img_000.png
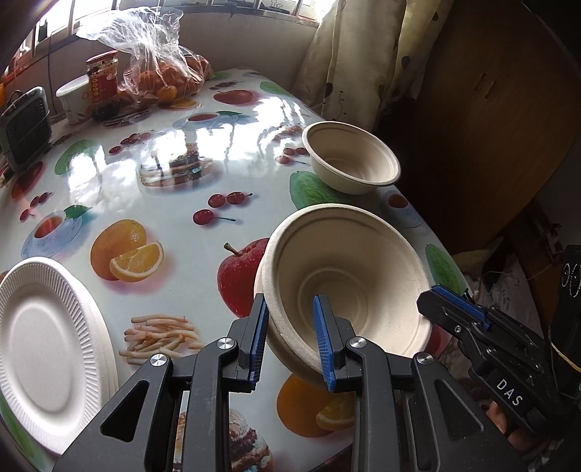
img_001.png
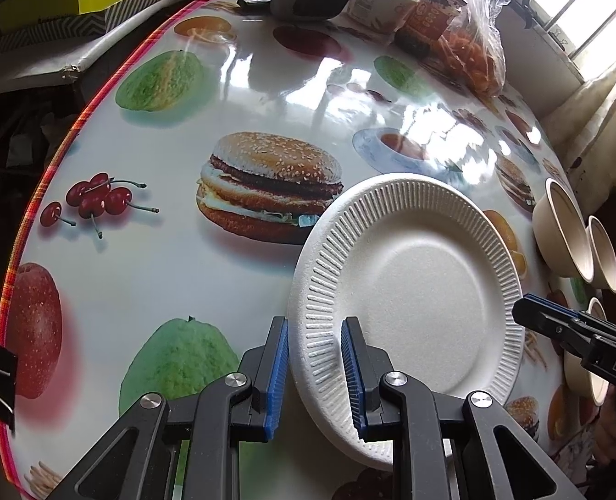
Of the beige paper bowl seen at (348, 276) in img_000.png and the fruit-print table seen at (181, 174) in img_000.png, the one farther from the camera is the fruit-print table.
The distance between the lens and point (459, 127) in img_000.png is 59.2 cm.
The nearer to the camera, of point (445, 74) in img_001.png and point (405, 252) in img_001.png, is point (405, 252) in img_001.png.
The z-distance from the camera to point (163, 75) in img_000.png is 28.0 cm.
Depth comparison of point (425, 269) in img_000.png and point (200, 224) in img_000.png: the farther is point (425, 269) in img_000.png.
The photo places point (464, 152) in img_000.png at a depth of 61.1 cm.
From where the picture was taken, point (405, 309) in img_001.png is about 14.7 cm away.
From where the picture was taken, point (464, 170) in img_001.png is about 24.7 cm away.
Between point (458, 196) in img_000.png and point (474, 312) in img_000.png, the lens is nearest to point (474, 312) in img_000.png.
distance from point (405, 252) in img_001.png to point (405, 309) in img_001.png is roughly 3.3 cm
